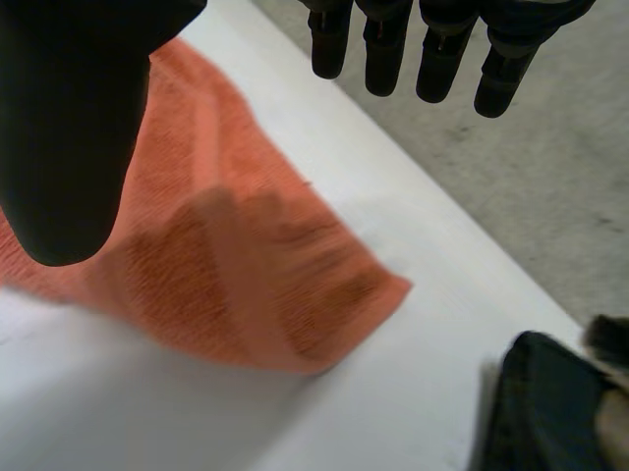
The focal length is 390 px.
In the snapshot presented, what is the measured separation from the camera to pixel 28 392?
0.115 m

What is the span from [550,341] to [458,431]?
0.075 m

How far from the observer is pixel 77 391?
0.123 metres

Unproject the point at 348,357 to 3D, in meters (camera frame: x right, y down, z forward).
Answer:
(0.020, 0.066, 0.204)

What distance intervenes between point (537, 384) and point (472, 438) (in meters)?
0.050

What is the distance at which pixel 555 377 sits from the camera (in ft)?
0.656

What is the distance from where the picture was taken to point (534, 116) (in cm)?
48.9

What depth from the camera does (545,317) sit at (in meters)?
0.439

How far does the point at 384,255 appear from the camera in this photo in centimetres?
31.4

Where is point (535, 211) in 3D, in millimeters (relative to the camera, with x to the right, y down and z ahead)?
(295, -28, 507)

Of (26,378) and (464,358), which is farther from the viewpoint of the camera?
(464,358)

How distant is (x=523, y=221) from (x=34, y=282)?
21.27 inches

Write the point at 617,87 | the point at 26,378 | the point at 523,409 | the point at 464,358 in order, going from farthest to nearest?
1. the point at 617,87
2. the point at 464,358
3. the point at 523,409
4. the point at 26,378

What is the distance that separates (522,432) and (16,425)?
0.641 ft

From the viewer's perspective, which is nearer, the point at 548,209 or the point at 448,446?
the point at 448,446

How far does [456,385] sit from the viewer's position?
0.790 ft

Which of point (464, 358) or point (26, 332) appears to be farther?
point (464, 358)

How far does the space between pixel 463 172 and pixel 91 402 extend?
0.531 m

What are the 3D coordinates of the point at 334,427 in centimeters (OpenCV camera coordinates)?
(1.0, 8.6, 16.9)

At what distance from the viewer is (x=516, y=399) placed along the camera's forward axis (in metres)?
0.194

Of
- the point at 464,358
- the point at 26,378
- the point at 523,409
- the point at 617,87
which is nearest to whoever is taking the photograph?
the point at 26,378

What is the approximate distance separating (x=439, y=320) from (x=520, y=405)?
10.1cm

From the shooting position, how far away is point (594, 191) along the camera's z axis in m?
0.470
